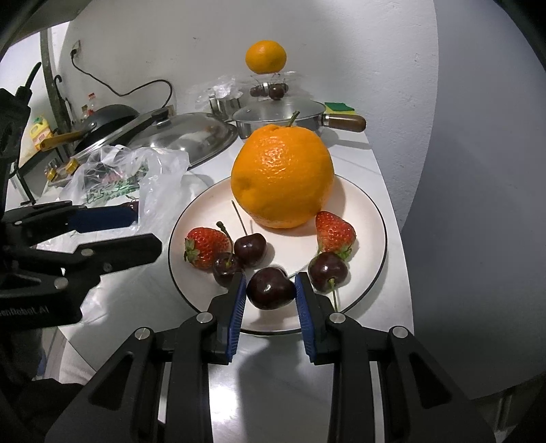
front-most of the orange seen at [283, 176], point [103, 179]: orange seen at [283, 176]
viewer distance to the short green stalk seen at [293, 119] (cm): 16.0
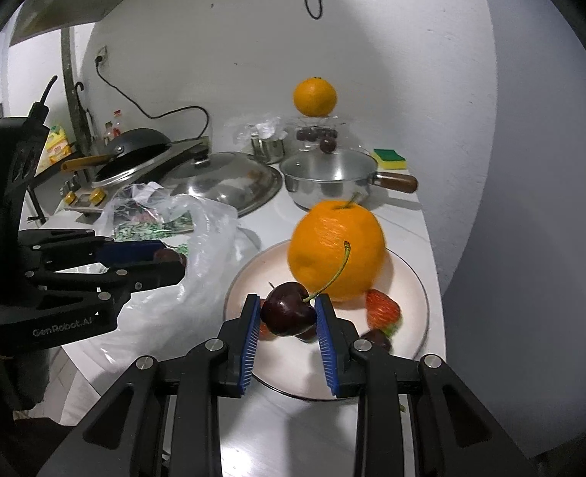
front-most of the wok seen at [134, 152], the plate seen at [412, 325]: plate
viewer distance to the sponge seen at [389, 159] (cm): 50.5
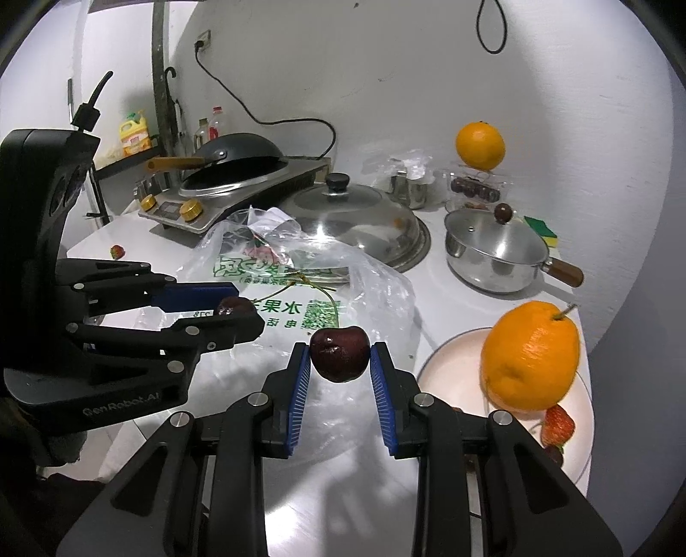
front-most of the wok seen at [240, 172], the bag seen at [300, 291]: bag
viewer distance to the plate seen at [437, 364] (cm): 21.3
